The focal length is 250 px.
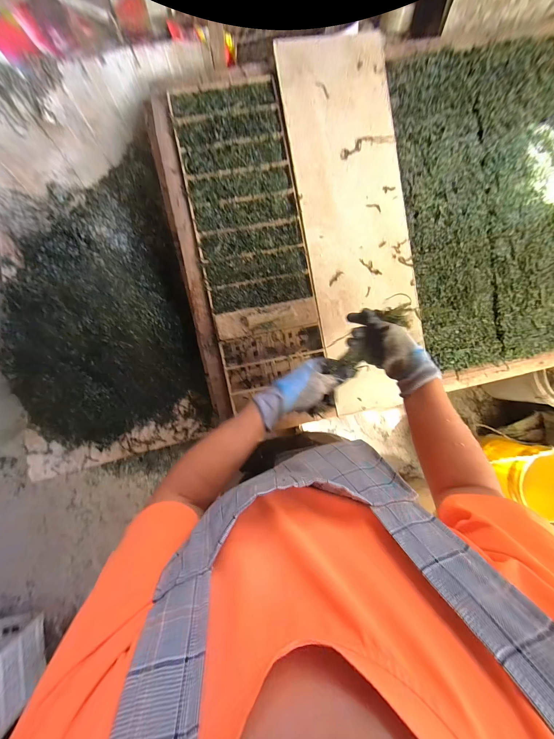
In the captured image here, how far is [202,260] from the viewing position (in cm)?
54.7

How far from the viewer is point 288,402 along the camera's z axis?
0.38 metres

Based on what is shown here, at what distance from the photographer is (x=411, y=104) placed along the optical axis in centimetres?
55.1

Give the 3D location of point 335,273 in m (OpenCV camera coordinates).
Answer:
(0.132, -0.216, 0.563)

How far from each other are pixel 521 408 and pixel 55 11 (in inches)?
85.27

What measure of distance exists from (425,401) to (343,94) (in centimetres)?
66.7

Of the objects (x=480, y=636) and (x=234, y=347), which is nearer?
(x=480, y=636)

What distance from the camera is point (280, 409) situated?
0.38 metres

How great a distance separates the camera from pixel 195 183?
0.54 m

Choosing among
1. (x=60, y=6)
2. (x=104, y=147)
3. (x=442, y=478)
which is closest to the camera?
(x=442, y=478)

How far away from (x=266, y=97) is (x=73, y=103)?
453 millimetres

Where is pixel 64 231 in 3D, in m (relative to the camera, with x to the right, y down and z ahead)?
(-0.522, -0.340, 0.614)

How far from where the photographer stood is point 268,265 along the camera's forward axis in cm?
56.1

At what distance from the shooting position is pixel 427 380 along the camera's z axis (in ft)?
1.27

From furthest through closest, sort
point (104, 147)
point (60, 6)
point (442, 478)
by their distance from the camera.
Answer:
point (104, 147) → point (60, 6) → point (442, 478)

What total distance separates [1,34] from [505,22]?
3.601 feet

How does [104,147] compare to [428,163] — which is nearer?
[428,163]

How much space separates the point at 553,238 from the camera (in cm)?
60.0

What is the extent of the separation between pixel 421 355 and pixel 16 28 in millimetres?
980

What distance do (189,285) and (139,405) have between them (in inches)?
12.87

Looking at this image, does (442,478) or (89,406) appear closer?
(442,478)

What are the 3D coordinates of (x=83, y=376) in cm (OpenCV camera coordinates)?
(-42.9, 1.5, 55.5)

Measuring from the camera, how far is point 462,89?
55.2 cm
